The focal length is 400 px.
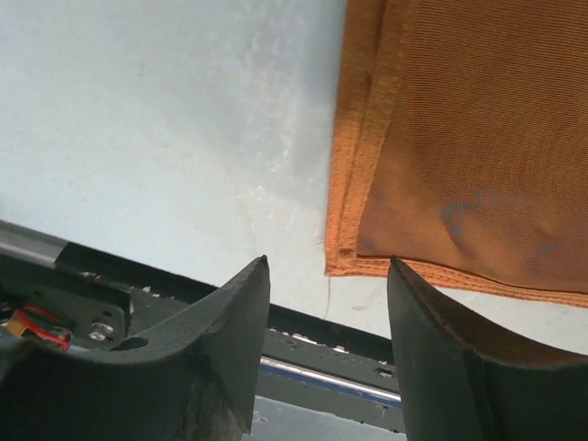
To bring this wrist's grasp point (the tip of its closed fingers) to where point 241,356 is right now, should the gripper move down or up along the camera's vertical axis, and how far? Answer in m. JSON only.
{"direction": "down", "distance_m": 0.017}

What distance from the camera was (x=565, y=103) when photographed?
0.353 feet

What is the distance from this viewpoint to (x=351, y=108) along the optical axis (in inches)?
4.91

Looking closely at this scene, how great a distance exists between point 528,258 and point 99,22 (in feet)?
0.582

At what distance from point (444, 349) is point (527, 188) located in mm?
87

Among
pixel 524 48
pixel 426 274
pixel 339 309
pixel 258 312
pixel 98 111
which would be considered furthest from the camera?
pixel 339 309

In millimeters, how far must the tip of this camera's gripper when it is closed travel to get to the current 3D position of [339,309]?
81

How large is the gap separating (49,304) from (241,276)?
0.612 ft

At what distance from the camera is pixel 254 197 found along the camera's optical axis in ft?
0.549

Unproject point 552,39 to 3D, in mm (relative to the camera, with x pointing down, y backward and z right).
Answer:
(-47, -96, 67)

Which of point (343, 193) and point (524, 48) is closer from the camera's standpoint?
point (524, 48)

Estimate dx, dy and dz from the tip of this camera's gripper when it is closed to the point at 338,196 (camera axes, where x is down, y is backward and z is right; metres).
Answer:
(-0.026, -0.004, 0.004)

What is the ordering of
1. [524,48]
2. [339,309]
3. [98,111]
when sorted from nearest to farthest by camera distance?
[524,48] < [98,111] < [339,309]

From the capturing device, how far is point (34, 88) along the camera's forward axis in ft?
0.483

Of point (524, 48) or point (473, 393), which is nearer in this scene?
point (473, 393)

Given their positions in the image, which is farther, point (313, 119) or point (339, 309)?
point (339, 309)

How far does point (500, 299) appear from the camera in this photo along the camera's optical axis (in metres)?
0.188

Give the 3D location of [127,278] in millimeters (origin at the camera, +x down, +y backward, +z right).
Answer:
(33, -236, -95)

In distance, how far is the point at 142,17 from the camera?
0.120 m

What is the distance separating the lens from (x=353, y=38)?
0.357ft

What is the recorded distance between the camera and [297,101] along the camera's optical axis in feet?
0.425

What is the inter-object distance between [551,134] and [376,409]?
276mm

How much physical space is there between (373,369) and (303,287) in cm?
10.4

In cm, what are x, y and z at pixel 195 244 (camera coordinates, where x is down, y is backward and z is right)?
(1.2, -20.1, -4.8)

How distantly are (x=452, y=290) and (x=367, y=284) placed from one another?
0.138 ft

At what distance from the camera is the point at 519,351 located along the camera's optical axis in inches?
2.56

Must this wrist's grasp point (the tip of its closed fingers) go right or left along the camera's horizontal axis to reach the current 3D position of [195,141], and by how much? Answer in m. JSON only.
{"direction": "left", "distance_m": 0.049}
